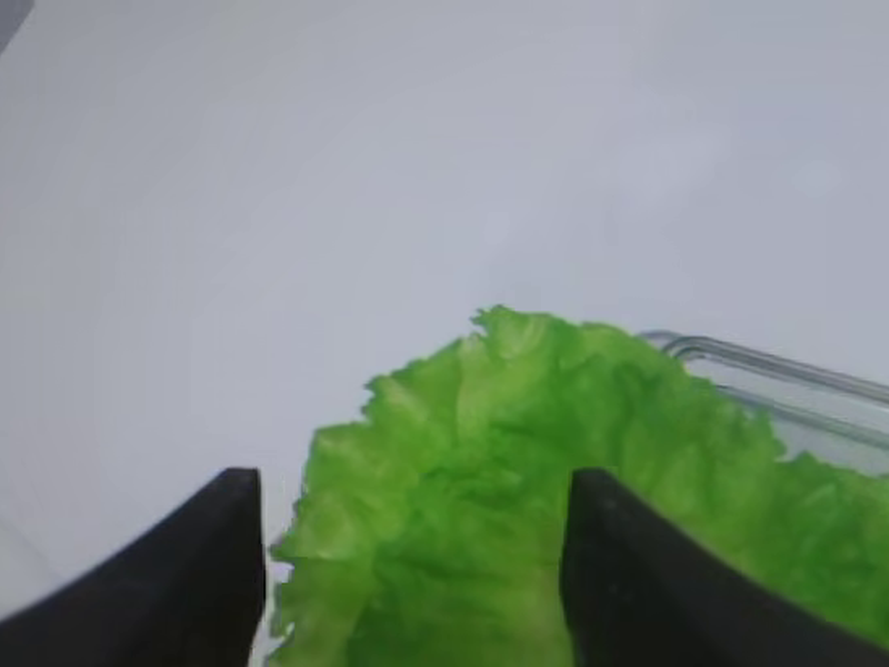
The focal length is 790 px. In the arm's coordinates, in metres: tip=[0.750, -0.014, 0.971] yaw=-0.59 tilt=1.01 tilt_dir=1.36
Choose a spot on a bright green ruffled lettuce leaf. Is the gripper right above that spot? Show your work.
Bright green ruffled lettuce leaf: at (423, 662)
Where the gripper would land: (493, 572)
Error right in the picture: about -0.013 m
Error up in the picture: about -0.015 m
Picture right, in the arm's axes = (cos(yaw), sin(yaw)) = (cos(-0.59), sin(-0.59)) = (0.831, -0.556)
Picture up, in the arm's axes = (-sin(yaw), cos(yaw)) = (0.556, 0.831)
Move = error right * picture right + error up * picture up = -0.013 * (0.831, -0.556) + (-0.015) * (0.556, 0.831) = (-0.019, -0.005) m
Goal = tip + move = (0.750, -0.014) + (-0.019, -0.005) = (0.731, -0.019) m
Distance to move = sqrt((-0.019)^2 + (-0.005)^2) = 0.01965 m
Lined up (within 0.02 m)? 0.01965 < 0.02, so yes
